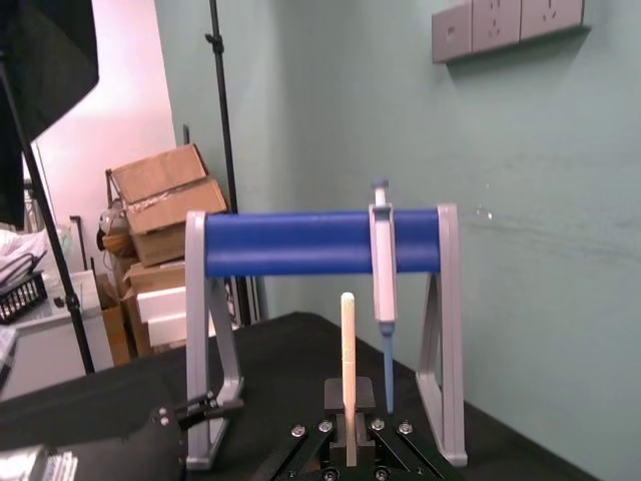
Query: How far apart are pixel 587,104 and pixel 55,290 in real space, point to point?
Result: My estimate is 139.0 cm.
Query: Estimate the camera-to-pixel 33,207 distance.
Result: It's roughly 145.7 cm from the lens.
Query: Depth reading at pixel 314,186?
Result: About 123.4 cm from the camera.
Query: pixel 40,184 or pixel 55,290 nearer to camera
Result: Pixel 40,184 is in front.
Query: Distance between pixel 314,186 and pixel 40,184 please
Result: Roughly 72.4 cm in a straight line.
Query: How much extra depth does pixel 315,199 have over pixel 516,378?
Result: 46.9 cm.
